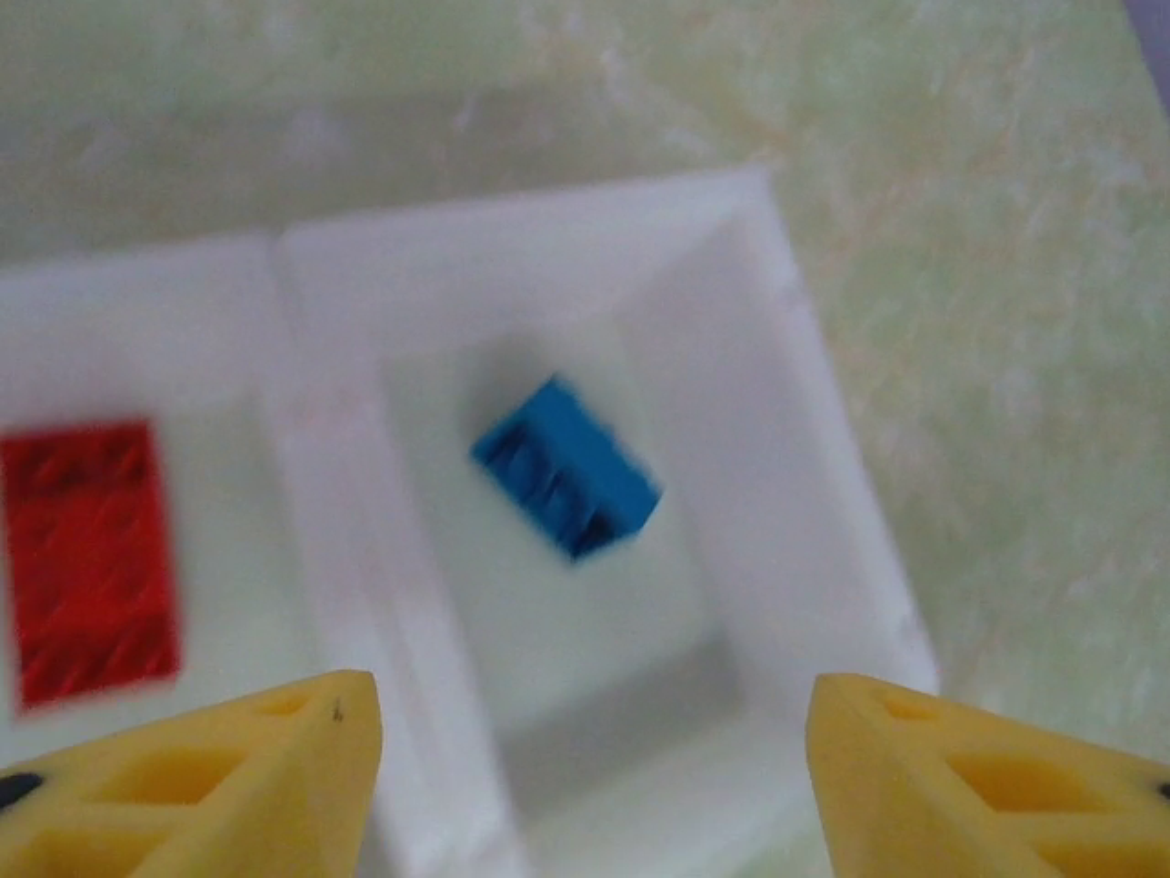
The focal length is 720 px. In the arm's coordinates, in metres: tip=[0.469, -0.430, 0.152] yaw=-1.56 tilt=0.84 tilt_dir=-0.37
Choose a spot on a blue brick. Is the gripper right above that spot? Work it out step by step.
Blue brick: at (562, 469)
Where the gripper would land: (428, 638)
Gap right in the image: about 0.030 m
Gap up in the image: about 0.047 m
Image right, in the arm's axes = (cos(yaw), sin(yaw)) = (cos(-1.56), sin(-1.56)) = (0.011, -1.000)
Image up, in the arm's axes = (-sin(yaw), cos(yaw)) = (1.000, 0.011)
Move = gap right * image right + gap up * image up = 0.030 * (0.011, -1.000) + 0.047 * (1.000, 0.011) = (0.047, -0.029) m
Target = tip + move = (0.469, -0.430) + (0.047, -0.029) = (0.516, -0.459) m
Distance to move = sqrt(0.047^2 + (-0.029)^2) = 0.055 m
Lined up (within 0.02 m)? 0.055 >= 0.02, so no
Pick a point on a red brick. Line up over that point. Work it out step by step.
Red brick: at (88, 556)
Where the gripper would land: (428, 638)
Gap right in the image: about -0.083 m
Gap up in the image: about 0.018 m
Image right, in the arm's axes = (cos(yaw), sin(yaw)) = (cos(-1.56), sin(-1.56)) = (0.011, -1.000)
Image up, in the arm's axes = (-sin(yaw), cos(yaw)) = (1.000, 0.011)
Move = gap right * image right + gap up * image up = -0.083 * (0.011, -1.000) + 0.018 * (1.000, 0.011) = (0.017, 0.083) m
Target = tip + move = (0.469, -0.430) + (0.017, 0.083) = (0.486, -0.347) m
Distance to move = sqrt(0.017^2 + 0.083^2) = 0.085 m
Lined up before moving (within 0.02 m)? 0.085 >= 0.02, so no
